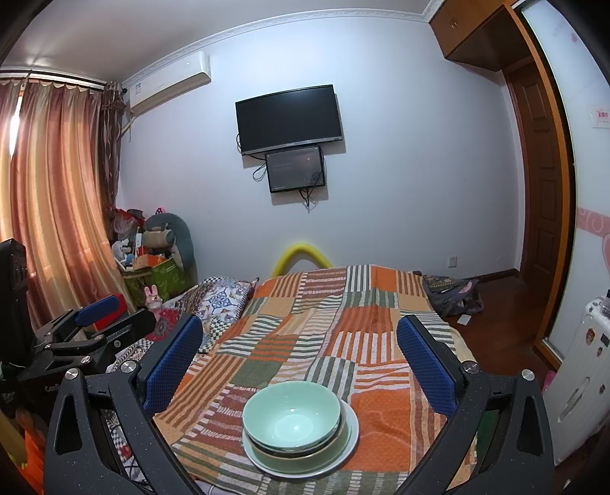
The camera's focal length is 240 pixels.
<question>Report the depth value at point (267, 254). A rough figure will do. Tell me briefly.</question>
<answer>Roughly 6 ft from the viewpoint.</answer>
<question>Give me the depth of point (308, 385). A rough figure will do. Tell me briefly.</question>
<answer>Somewhere near 1 ft.</answer>
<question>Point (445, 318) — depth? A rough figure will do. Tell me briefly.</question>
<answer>About 5 ft.</answer>
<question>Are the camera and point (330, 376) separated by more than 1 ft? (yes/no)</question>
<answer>Yes.</answer>
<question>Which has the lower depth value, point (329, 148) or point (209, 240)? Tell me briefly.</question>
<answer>Going with point (329, 148).</answer>
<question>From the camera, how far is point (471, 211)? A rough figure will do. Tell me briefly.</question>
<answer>Roughly 5 ft from the viewpoint.</answer>
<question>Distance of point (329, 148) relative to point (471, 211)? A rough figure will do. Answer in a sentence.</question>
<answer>I get 4 ft.</answer>
